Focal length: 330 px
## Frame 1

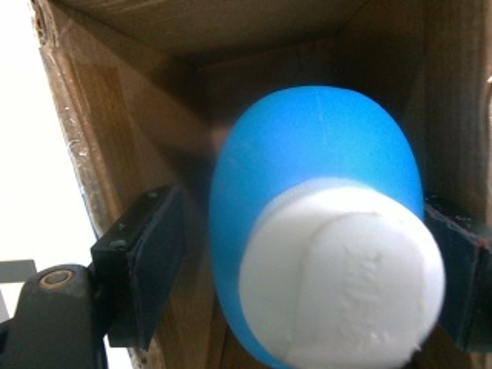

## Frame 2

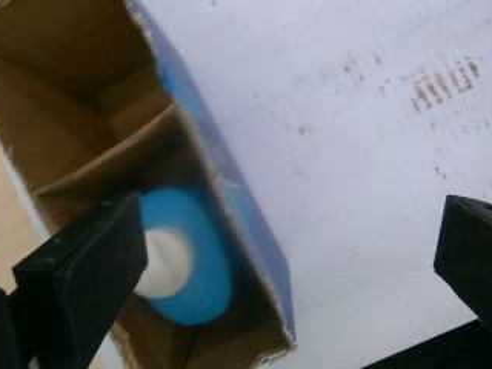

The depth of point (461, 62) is 32.3 cm.
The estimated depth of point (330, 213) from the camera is 33.8 cm.
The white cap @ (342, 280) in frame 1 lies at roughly 5.5 cm from the camera.
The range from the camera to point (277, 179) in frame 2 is 34.0 cm.
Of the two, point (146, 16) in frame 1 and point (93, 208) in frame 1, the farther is point (146, 16) in frame 1.
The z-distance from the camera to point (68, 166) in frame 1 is 27.2 cm.
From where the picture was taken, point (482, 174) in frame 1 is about 8.3 cm away.
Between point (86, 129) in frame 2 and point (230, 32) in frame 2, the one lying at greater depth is point (230, 32) in frame 2.
